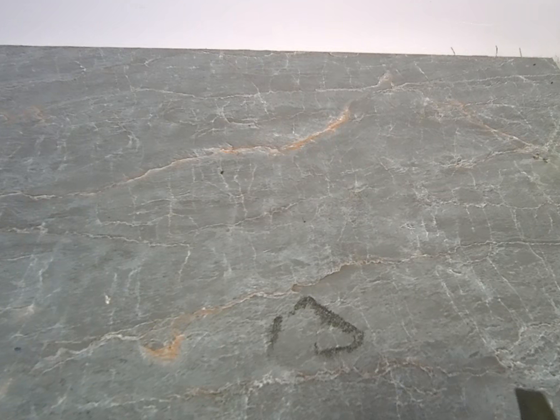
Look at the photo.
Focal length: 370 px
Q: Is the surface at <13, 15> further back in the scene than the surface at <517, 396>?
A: yes
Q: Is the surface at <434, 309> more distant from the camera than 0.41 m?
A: no
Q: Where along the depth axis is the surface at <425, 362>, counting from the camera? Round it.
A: 0.17 m
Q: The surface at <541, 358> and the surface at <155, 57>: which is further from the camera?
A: the surface at <155, 57>
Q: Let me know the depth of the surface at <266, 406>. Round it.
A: 0.17 m
